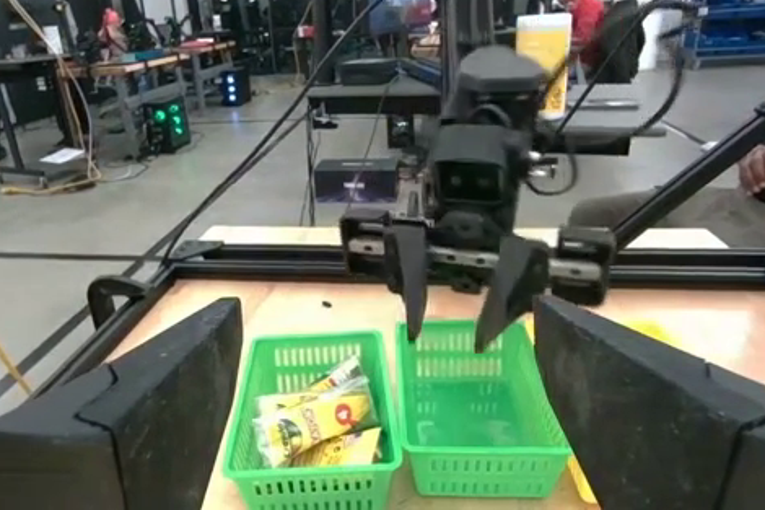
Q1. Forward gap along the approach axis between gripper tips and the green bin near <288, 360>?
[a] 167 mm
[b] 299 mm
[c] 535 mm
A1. b

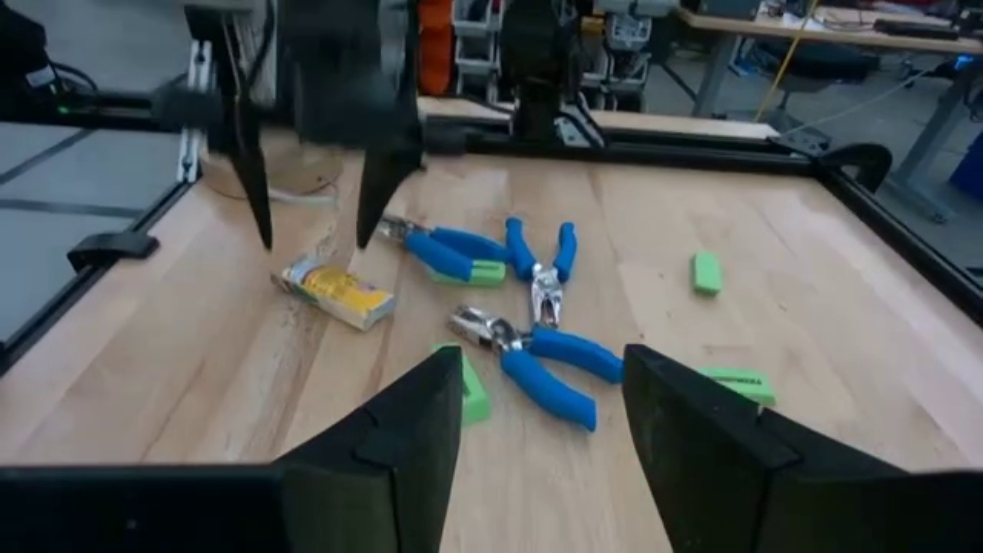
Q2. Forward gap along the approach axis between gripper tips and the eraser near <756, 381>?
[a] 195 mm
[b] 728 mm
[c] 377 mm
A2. a

